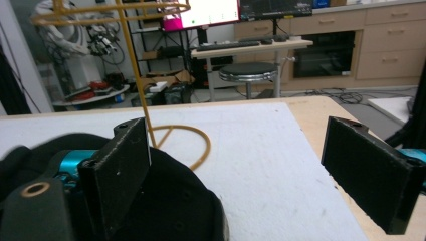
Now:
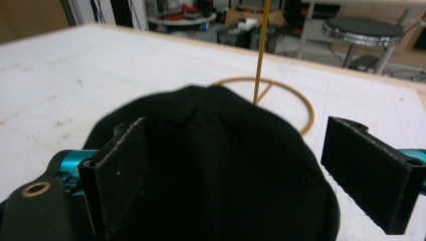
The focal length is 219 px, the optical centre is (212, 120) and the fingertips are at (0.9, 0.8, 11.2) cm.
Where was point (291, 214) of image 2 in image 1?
[172, 230]
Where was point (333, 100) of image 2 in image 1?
[225, 127]
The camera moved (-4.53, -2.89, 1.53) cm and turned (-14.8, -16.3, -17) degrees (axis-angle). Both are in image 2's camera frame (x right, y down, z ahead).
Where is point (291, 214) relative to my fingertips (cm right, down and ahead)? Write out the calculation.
Match in image 1: (172, 230)
Lens distortion: small
Without the rotation = (172, 230) rotated by (14.8, 16.3, 17) degrees = (216, 159)
Disparity in x = 216 - 291 = -75 px
Pixels from centre = 216 - 212 = 4 px
Depth = (focal length · move right - pixels from centre · move ahead) / disparity = (219 · (-4.53) - 4 · 1.53) / (-75) = (-992.07 - 6.12) / (-75) = -998.19 / (-75) = 13.3 cm
Right of the camera = (x - centre x) · depth / focal length = (291 - 212) · 13.3 / 219 = 4.8 cm
Down from the camera = (y - centre y) · depth / focal length = (214 - 120) · 13.3 / 219 = 5.7 cm
Offset = (right, down, depth) - fingertips = (4.8, 5.7, 13.3) - (0.9, 0.8, 11.2) = (3.9, 4.9, 2.1) cm
Between the fingers? no
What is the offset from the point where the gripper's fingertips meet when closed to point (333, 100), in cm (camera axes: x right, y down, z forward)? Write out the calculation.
Match in image 1: (225, 127)
Lens distortion: small
Without the rotation = (225, 127) rotated by (14.8, 16.3, 17) degrees = (297, 82)
Disparity in x = 297 - 333 = -36 px
Pixels from centre = 297 - 212 = 85 px
Depth = (focal length · move right - pixels from centre · move ahead) / disparity = (219 · (-4.53) - 85 · 1.53) / (-36) = (-992.07 - 130.05) / (-36) = -1122.12 / (-36) = 31.2 cm
Right of the camera = (x - centre x) · depth / focal length = (333 - 212) · 31.2 / 219 = 17.2 cm
Down from the camera = (y - centre y) · depth / focal length = (100 - 120) · 31.2 / 219 = -2.8 cm
Offset = (right, down, depth) - fingertips = (17.2, -2.8, 31.2) - (0.9, 0.8, 11.2) = (16.3, -3.6, 20.0) cm
Between the fingers? no
